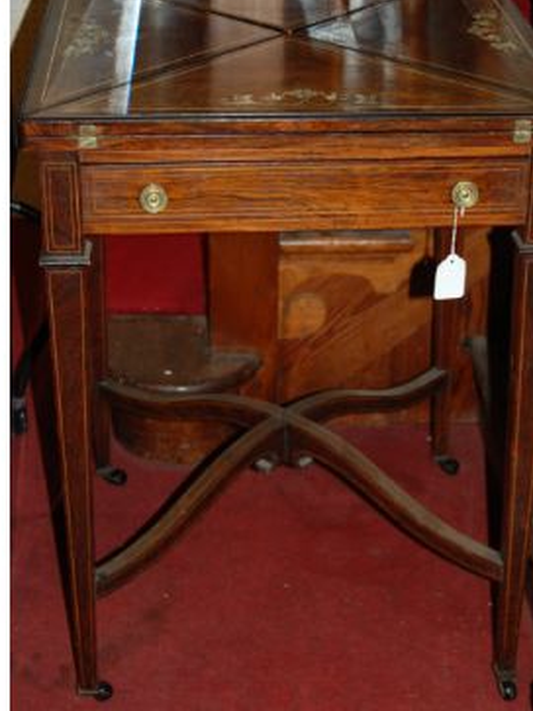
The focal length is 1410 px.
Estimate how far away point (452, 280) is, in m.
1.65
